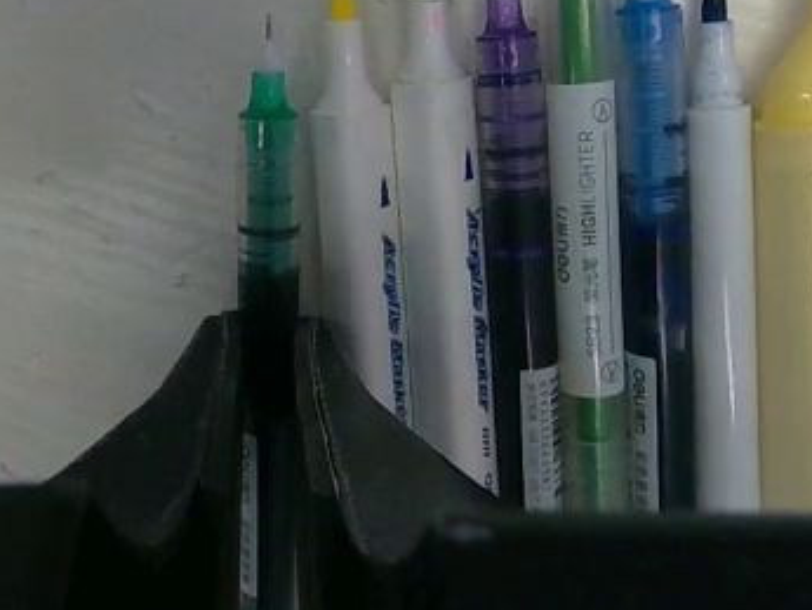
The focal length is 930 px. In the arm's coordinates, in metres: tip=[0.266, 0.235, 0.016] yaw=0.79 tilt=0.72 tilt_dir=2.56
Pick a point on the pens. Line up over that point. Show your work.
Pens: at (575, 250)
Spot straight below the gripper: (266, 304)
Gap right in the picture: about 0.047 m
Gap up in the picture: about 0.011 m
Picture right, in the arm's axes = (cos(yaw), sin(yaw)) = (cos(0.79), sin(0.79)) = (0.704, 0.710)
Picture up, in the arm's axes = (-sin(yaw), cos(yaw)) = (-0.710, 0.704)
Move = gap right * picture right + gap up * picture up = 0.047 * (0.704, 0.710) + 0.011 * (-0.710, 0.704) = (0.025, 0.041) m
New position = tip + move = (0.266, 0.235) + (0.025, 0.041) = (0.291, 0.276) m
Distance to move = sqrt(0.025^2 + 0.041^2) = 0.048 m
Already lined up (within 0.02 m)? 0.048 >= 0.02, so no
